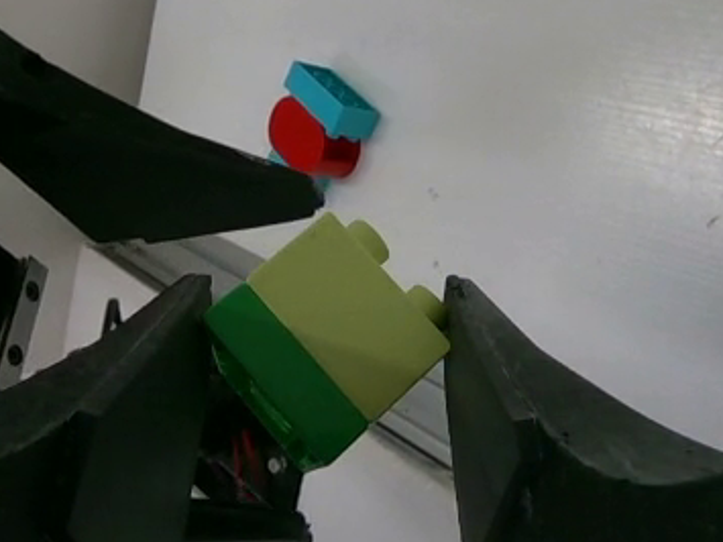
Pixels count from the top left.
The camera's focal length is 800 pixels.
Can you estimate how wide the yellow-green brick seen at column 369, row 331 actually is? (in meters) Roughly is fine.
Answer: 0.02
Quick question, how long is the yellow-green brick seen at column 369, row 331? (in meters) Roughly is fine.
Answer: 0.03
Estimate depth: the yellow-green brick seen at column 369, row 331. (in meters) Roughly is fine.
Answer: 0.13
